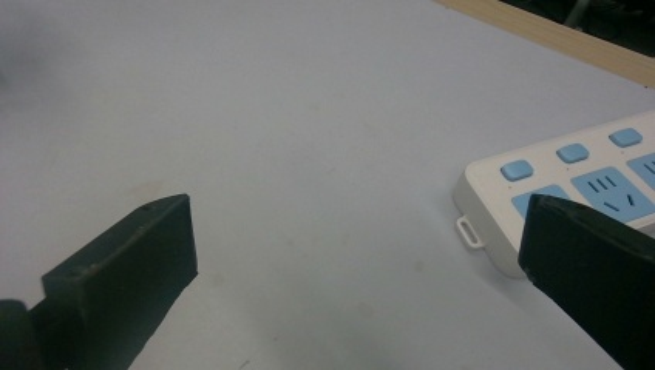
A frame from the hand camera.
how far behind point [512, 199], depth-wise, is point [342, 170]? Roughly is fine. -> 51 millimetres
Looking at this photo, is point [115, 284] farther from the camera than point [184, 296]? -> no
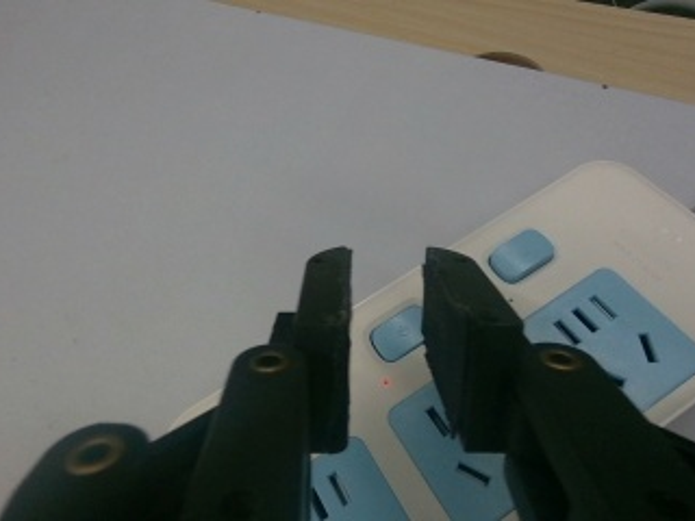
how far behind point [233, 268], depth-wise, is point [224, 124]? Roughly is fine. -> 47 millimetres
Looking at this photo, is point [320, 337] farther from the camera than point [270, 261]? -> no
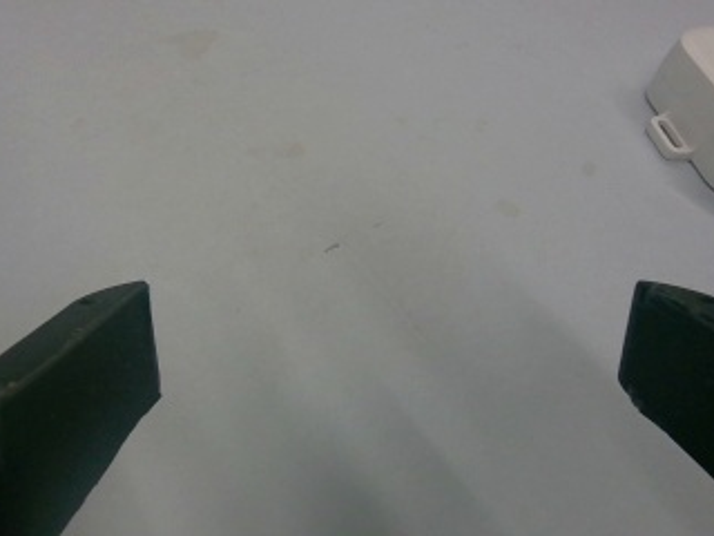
how far behind point [485, 226], depth-wise, is point [498, 106]? Roughly is fine. -> 34 millimetres
Looking at this photo, is point [121, 336] farther from the camera than point [306, 45]? -> no
